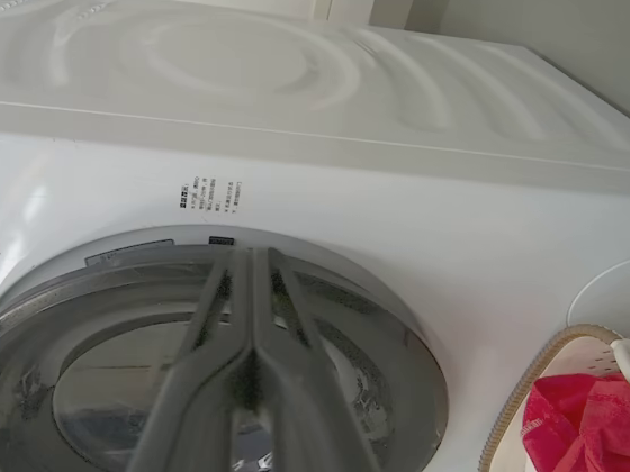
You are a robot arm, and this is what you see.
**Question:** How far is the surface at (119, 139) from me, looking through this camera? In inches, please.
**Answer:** 15.4 in

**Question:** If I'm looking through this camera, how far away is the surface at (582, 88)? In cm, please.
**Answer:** 71.9 cm

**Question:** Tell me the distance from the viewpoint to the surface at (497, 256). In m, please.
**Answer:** 0.484 m

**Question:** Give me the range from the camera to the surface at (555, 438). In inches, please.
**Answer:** 21.0 in

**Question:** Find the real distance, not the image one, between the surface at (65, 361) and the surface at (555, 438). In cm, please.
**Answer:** 44.7 cm

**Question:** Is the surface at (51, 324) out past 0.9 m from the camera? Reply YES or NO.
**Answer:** NO

